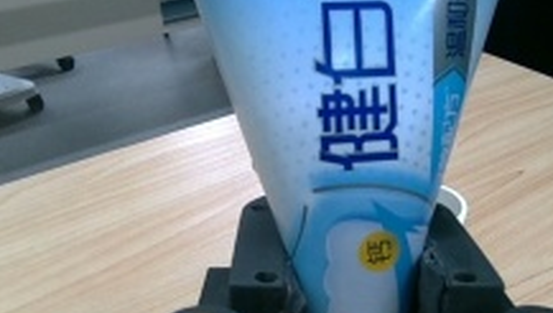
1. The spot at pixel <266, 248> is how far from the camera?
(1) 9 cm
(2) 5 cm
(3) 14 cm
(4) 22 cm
(1)
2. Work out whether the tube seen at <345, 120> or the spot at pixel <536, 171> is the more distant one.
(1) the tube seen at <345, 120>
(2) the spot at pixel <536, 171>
(2)
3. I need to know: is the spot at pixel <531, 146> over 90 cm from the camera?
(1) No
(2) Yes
(1)
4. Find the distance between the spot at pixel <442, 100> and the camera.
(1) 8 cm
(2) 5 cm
(1)
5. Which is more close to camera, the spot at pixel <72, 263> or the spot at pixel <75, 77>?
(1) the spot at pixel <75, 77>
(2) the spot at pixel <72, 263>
(2)
